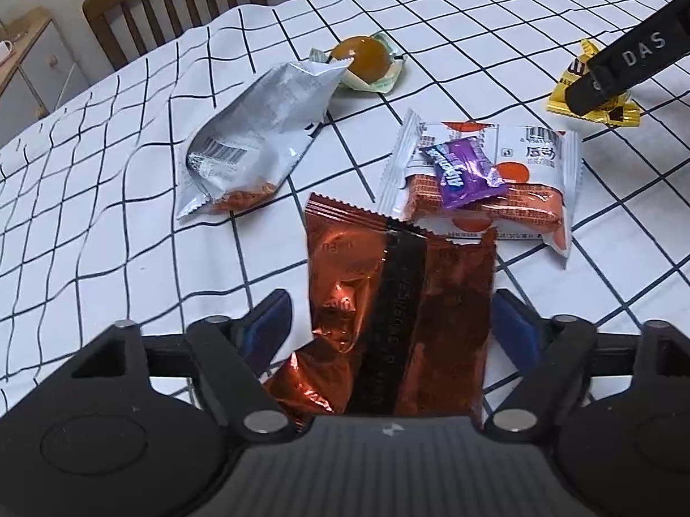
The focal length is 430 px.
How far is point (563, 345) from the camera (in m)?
0.08
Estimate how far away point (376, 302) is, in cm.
12.8
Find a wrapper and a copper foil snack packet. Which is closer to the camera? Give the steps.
Wrapper: at (538, 162), depth: about 18.9 cm
Copper foil snack packet: at (400, 299), depth: about 12.9 cm
Compare the depths: 12.9 < 18.9
Answer: copper foil snack packet
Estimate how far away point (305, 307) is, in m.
0.19
